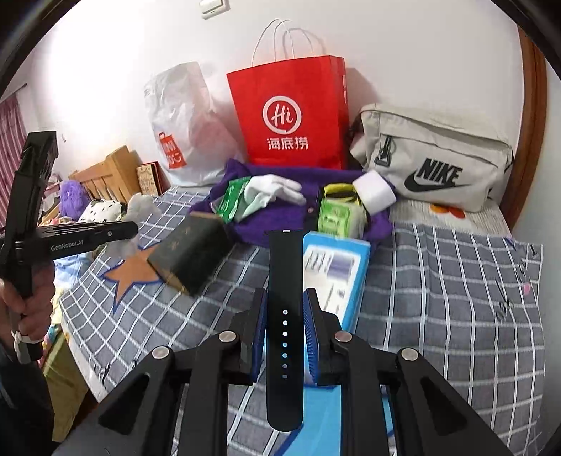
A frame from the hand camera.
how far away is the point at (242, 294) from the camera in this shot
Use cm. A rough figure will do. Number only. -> 29
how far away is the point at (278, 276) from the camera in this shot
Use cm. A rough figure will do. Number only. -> 12
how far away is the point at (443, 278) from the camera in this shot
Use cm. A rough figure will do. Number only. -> 24
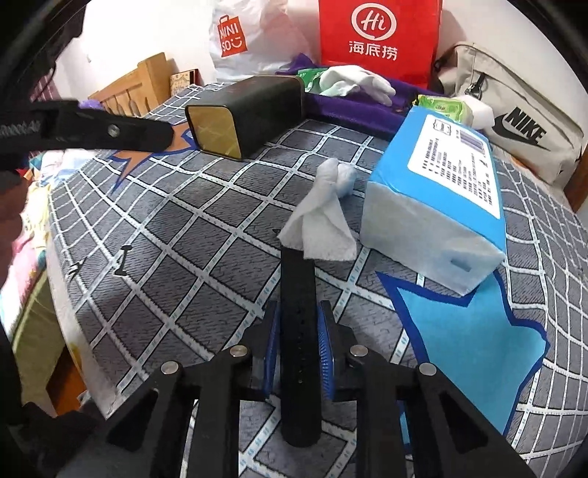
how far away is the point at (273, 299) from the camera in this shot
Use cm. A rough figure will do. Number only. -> 13
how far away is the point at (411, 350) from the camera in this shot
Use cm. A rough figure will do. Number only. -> 11
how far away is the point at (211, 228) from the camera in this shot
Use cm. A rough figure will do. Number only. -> 16
